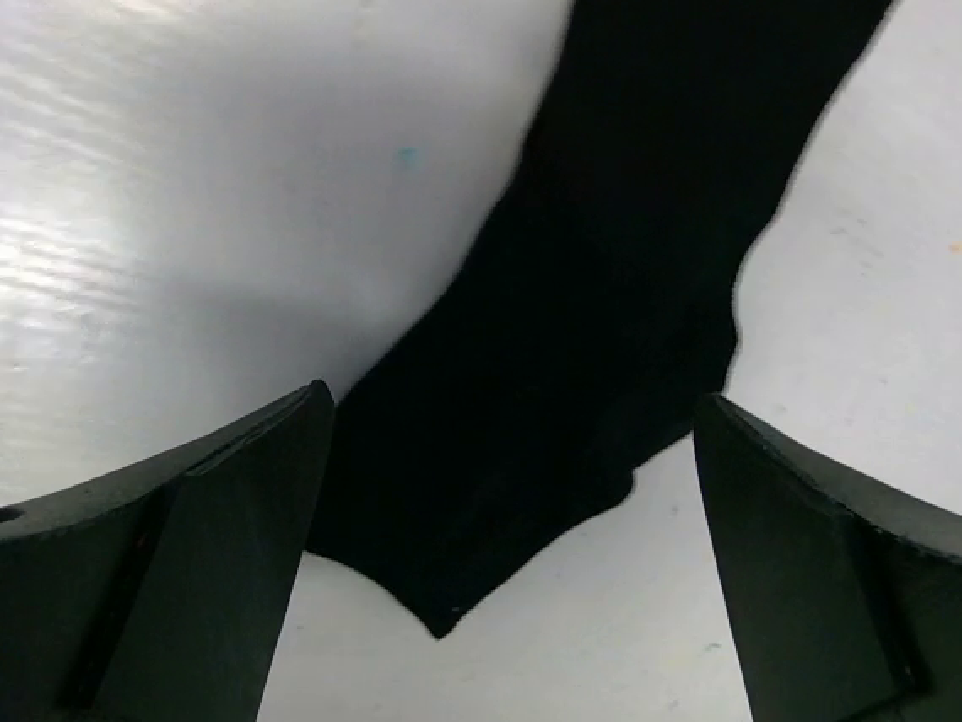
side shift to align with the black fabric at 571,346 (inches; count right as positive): 0.6
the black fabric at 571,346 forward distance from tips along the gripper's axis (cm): 3.7
